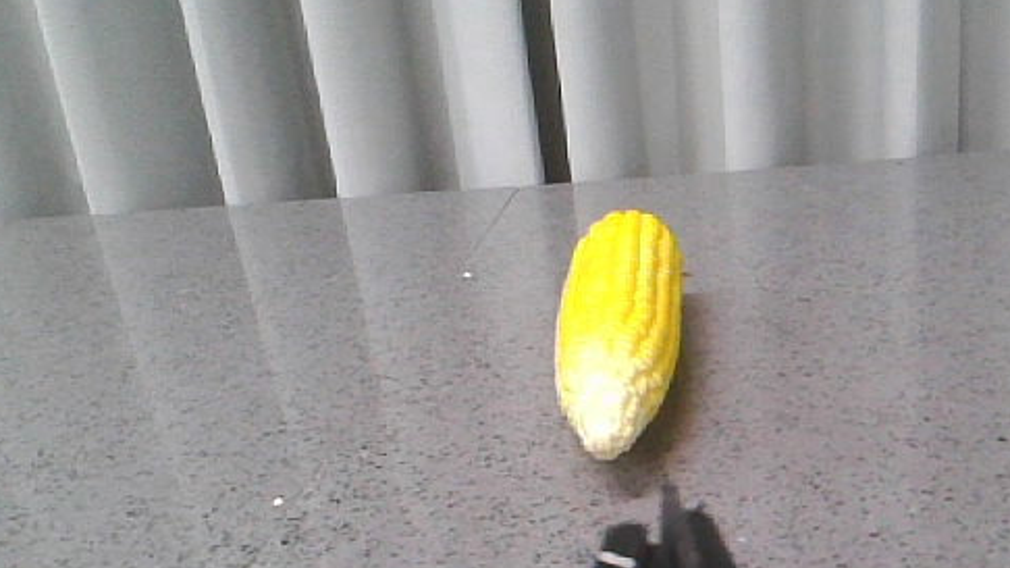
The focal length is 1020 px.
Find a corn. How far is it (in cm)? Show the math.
Pixel: (618, 325)
Edges: (557, 330), (679, 339)
Apparent span = √((679 − 557)² + (339 − 330)²) = 122 px
Real span ≈ 4.5 cm
Distance = focal length × real span ÷ apparent span = 1020 × 4.5 ÷ 122 = 37.6 cm
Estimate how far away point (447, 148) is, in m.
0.775
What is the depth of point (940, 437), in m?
0.346
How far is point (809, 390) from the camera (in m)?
0.389
